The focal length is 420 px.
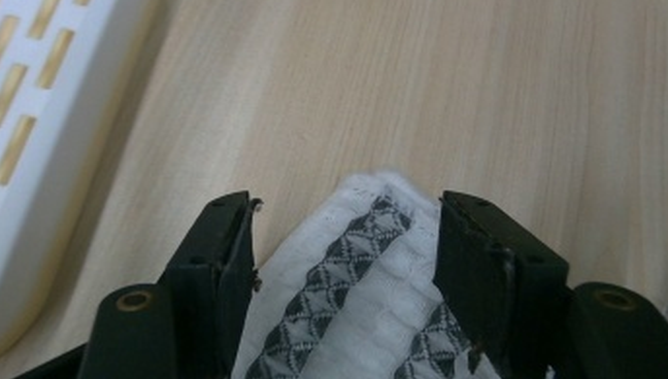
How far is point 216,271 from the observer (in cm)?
7.0

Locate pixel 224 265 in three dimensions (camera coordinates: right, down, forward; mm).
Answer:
(-20, 13, 74)

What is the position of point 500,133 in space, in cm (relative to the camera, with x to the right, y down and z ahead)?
(6.1, -2.1, 15.8)

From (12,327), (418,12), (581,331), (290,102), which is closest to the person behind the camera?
(581,331)

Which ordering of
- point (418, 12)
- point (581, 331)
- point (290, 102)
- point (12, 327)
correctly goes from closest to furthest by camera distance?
point (581, 331) < point (12, 327) < point (290, 102) < point (418, 12)

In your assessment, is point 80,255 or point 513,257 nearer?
point 513,257

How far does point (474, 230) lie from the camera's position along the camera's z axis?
8.7 centimetres

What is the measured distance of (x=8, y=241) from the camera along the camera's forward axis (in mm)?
102

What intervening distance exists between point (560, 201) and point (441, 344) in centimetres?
7.0

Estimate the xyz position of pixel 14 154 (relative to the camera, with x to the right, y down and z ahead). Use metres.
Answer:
(-0.094, -0.010, 0.118)

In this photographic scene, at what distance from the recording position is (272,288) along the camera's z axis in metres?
0.127

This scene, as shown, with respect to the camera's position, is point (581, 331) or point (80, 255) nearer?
point (581, 331)

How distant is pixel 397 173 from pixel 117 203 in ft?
0.300

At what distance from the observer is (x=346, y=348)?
0.121 m

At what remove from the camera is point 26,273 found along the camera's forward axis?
0.352 ft

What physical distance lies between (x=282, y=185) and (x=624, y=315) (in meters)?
0.098

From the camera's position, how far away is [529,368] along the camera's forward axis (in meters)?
0.075

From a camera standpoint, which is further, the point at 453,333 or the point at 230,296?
the point at 453,333

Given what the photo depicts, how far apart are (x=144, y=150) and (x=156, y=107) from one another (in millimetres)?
16

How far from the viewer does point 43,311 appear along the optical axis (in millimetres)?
117

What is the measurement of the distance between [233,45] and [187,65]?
0.018 m

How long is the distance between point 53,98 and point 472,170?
5.29 inches

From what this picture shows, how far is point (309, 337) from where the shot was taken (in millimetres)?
119
